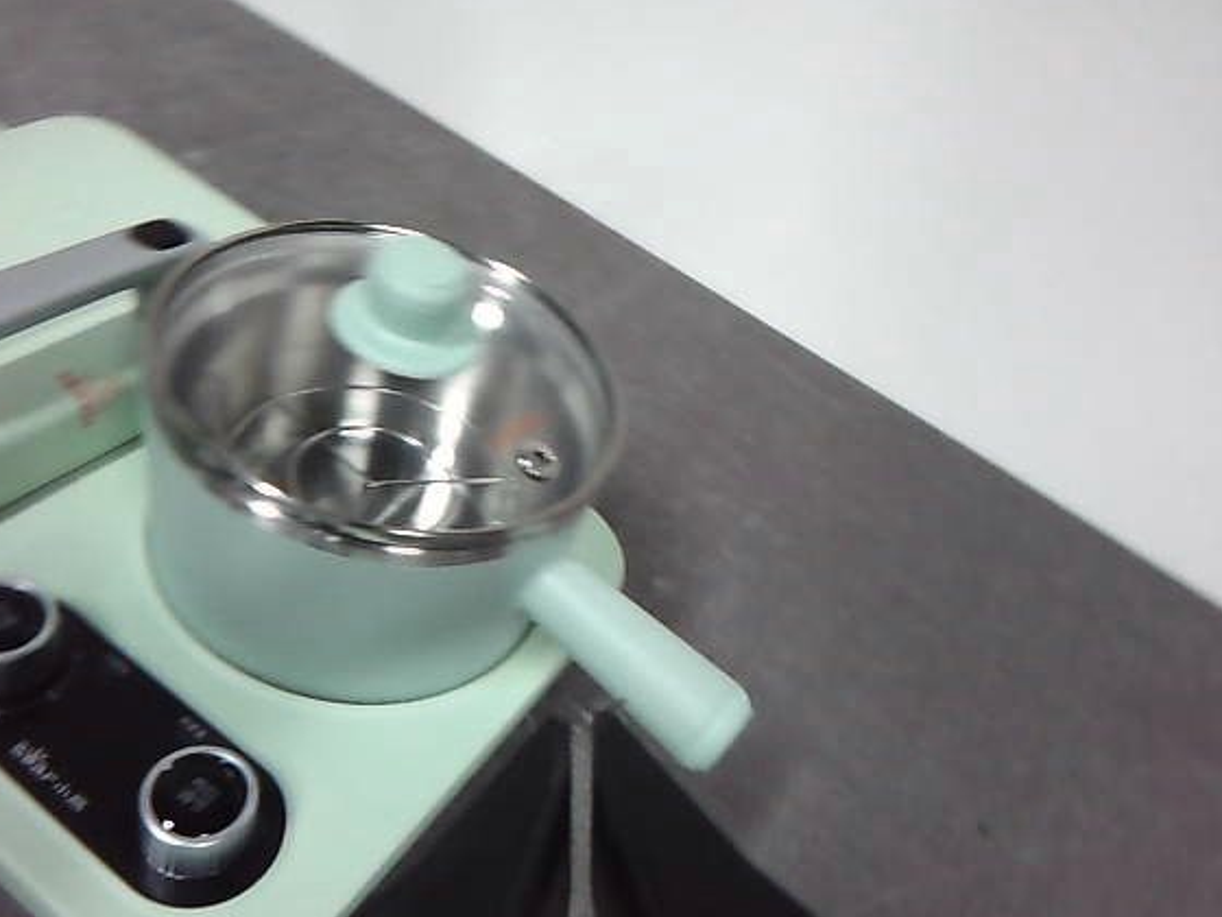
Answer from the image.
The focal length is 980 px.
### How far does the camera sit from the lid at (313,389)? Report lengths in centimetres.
The camera is 37.3 centimetres from the lid at (313,389).

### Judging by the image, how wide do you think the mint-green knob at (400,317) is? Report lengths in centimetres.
About 4.0 centimetres, judging by the image.

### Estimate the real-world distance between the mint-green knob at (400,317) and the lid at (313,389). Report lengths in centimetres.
roughly 8.4 centimetres

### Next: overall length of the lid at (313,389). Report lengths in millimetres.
My estimate is 152 millimetres.

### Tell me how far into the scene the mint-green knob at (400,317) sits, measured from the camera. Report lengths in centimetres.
30.4 centimetres, roughly.

